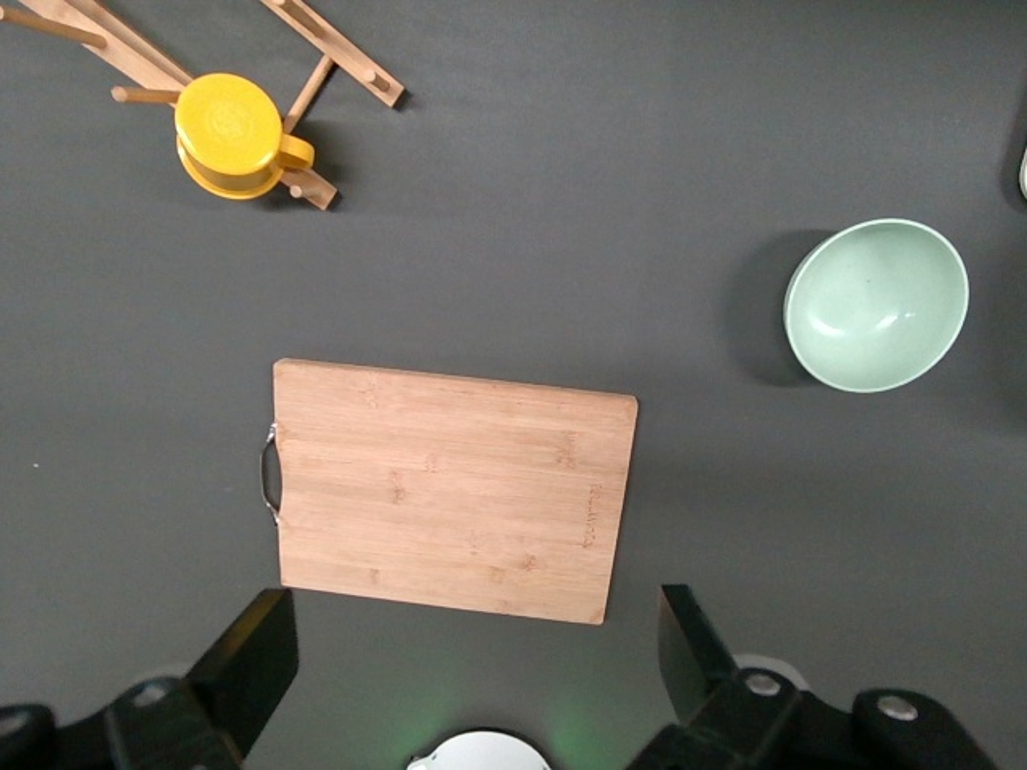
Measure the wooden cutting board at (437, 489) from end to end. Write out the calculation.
Real span ≈ 32.5 cm
Endpoints: (282, 472), (620, 511)
Span in the image = sqrt((620 - 282)^2 + (511 - 472)^2) = 340 px
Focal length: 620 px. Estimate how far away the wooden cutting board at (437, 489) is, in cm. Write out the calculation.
Depth = focal length * real span / span in the image = 620 * 32.5 / 340 = 59.3 cm
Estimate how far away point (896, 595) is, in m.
0.605
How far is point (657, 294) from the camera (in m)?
0.537
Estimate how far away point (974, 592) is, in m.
0.598
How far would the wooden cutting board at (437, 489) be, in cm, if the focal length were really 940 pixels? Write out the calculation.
Depth = focal length * real span / span in the image = 940 * 32.5 / 340 = 89.9 cm
